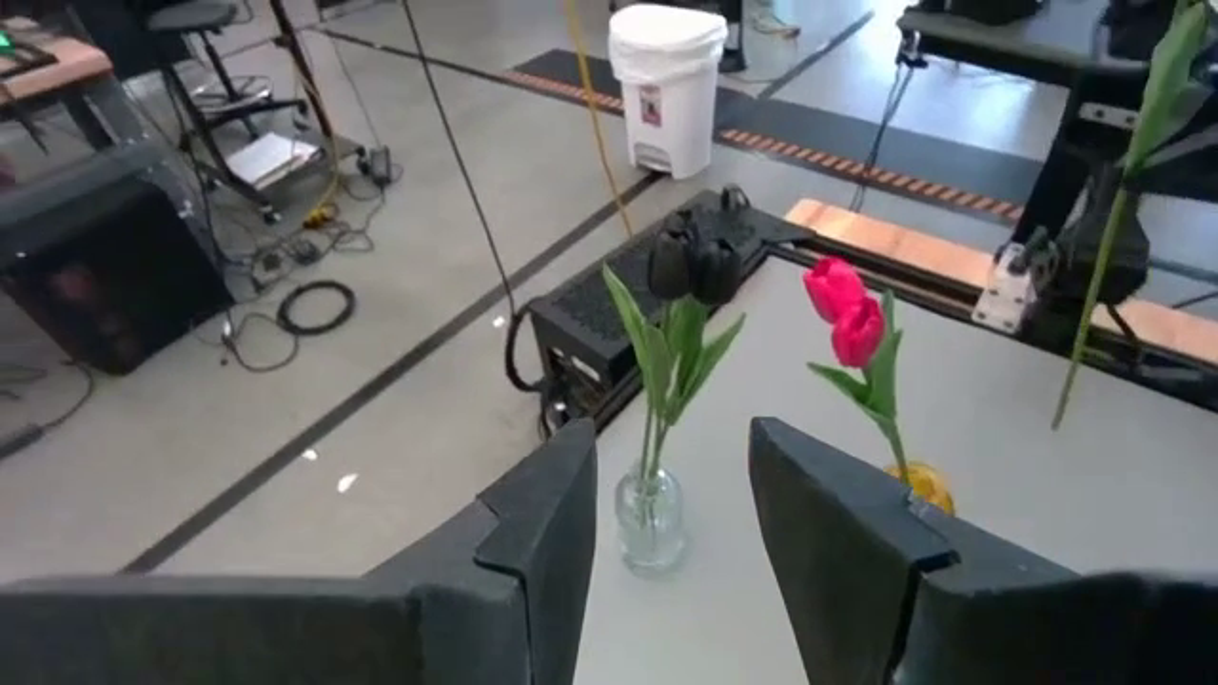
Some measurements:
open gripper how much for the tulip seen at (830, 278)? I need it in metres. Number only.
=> 0.031
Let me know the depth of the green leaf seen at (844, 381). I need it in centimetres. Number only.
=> 41.8
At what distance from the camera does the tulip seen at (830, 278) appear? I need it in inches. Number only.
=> 15.2
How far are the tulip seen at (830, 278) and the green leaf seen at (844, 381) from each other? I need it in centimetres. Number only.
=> 7.5
